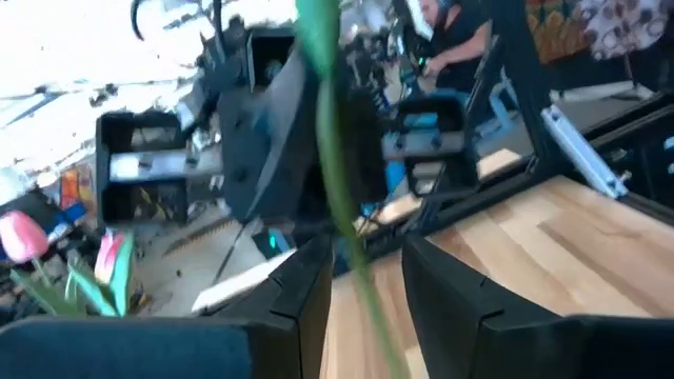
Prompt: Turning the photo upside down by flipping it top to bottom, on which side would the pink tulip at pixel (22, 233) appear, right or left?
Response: Left

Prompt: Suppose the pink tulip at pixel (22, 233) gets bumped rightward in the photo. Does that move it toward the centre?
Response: Yes

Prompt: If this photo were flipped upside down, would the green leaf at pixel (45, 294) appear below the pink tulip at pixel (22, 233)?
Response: No

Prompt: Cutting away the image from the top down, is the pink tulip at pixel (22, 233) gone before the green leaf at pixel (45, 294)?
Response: Yes

